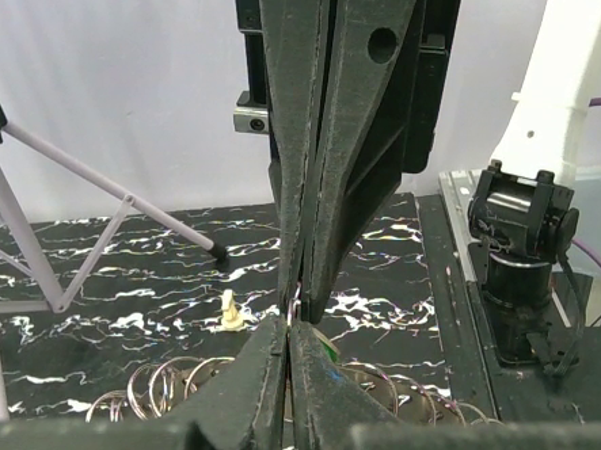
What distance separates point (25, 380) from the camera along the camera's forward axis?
549 mm

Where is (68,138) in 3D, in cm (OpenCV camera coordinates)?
(-35.1, -13.0, 80.8)

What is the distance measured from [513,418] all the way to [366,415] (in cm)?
41.6

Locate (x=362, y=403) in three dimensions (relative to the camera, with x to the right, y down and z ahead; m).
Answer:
(0.010, 0.029, 0.084)

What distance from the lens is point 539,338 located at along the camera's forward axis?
1.615 ft

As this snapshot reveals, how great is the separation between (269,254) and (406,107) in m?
0.527

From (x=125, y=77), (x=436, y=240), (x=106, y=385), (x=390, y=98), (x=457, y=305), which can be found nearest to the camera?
(x=390, y=98)

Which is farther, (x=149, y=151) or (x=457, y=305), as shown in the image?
(x=149, y=151)

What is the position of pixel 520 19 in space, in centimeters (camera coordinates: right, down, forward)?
(27.7, -25.9, 69.0)

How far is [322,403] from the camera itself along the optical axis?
0.275 ft

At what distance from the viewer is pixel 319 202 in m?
0.153

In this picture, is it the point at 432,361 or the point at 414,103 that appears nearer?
the point at 414,103

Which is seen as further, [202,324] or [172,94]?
[172,94]

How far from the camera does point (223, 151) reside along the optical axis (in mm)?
803

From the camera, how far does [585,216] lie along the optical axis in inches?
26.72

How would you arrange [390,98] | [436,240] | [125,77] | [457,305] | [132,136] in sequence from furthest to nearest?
[132,136] → [125,77] → [436,240] → [457,305] → [390,98]

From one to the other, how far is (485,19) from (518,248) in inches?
13.82

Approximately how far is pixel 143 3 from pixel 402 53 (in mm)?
621

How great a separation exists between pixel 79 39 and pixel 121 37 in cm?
5.9

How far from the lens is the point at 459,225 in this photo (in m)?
0.696

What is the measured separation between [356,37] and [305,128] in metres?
0.028

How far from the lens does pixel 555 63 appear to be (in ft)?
1.494

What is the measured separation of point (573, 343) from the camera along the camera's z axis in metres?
0.457
